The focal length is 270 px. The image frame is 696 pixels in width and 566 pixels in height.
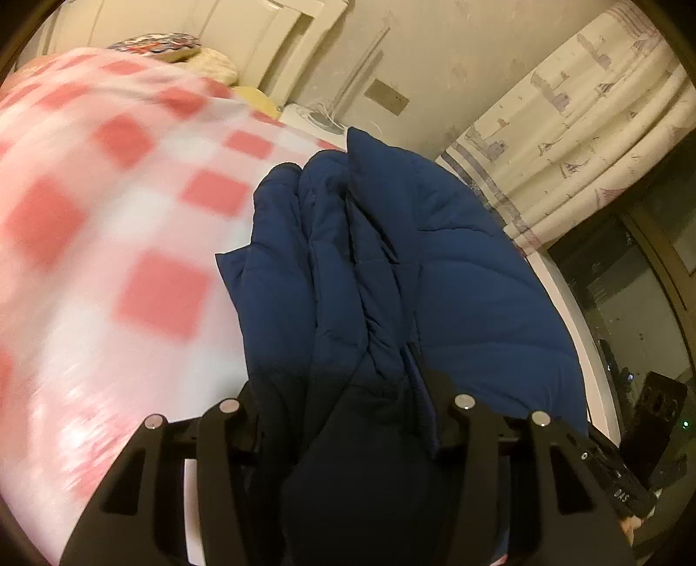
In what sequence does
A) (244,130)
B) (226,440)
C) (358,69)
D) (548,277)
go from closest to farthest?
(226,440) → (244,130) → (548,277) → (358,69)

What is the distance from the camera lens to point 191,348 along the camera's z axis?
0.445 ft

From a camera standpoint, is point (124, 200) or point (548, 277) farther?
point (548, 277)

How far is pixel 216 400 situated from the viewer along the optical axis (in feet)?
0.420

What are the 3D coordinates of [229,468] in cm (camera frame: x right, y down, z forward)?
(-2.9, 4.5, 5.1)

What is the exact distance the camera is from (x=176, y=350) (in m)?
0.130

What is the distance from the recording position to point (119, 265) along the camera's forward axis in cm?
12.9

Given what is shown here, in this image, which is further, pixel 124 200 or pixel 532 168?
pixel 532 168

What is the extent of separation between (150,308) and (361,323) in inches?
4.96

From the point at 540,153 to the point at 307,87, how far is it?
87.5 centimetres

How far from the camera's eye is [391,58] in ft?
2.441

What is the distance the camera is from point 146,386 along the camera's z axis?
0.108 meters

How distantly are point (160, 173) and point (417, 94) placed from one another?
1.071 metres

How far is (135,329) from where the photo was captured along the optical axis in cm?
11.9

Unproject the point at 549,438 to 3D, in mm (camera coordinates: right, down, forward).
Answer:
(60, 45, 53)

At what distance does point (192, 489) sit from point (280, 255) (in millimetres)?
136

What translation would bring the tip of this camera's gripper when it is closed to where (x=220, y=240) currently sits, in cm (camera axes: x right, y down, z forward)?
(-9.6, -7.0, 5.7)

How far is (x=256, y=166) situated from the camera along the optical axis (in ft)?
0.857

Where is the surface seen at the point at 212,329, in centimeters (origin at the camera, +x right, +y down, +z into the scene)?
(-8.3, 2.6, 15.0)

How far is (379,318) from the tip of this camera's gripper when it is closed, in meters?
0.025

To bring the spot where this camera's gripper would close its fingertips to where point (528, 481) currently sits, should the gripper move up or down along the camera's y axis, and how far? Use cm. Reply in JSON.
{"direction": "down", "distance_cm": 1.9}

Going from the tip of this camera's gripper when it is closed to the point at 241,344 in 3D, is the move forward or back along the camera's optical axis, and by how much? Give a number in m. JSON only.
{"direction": "forward", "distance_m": 0.025}

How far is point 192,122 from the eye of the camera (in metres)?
0.228

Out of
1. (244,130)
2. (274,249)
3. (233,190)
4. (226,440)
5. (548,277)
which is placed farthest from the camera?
(548,277)

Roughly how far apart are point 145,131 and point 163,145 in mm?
27

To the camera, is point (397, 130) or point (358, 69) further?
point (397, 130)

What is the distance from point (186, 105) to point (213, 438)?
0.334 metres
